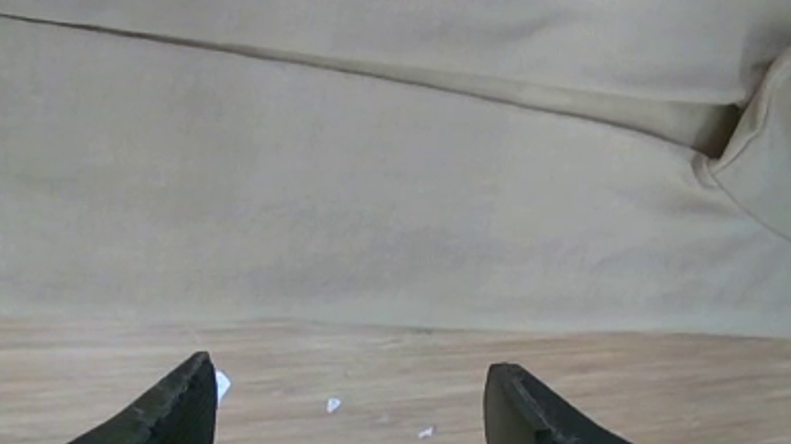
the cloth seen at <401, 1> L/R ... right
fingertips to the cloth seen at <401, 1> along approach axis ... 15 centimeters
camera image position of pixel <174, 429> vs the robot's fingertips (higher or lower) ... lower
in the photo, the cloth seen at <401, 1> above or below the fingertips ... above
